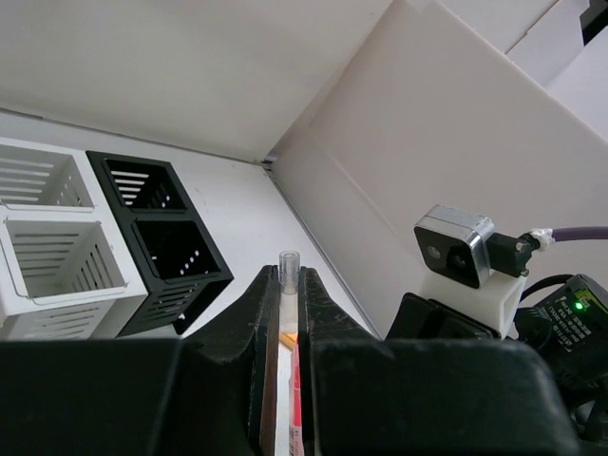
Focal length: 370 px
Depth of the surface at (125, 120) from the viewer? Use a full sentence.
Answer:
The surface at (125, 120) has a depth from the camera of 67.9cm.
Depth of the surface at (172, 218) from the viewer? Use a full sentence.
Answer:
The surface at (172, 218) has a depth from the camera of 42.0cm.
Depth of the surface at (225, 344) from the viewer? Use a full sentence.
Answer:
The surface at (225, 344) has a depth from the camera of 7.3cm.
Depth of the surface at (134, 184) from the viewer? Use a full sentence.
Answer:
The surface at (134, 184) has a depth from the camera of 46.9cm.
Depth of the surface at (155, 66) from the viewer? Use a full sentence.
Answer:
The surface at (155, 66) has a depth from the camera of 62.5cm.
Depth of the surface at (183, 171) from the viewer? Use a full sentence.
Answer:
The surface at (183, 171) has a depth from the camera of 73.3cm.
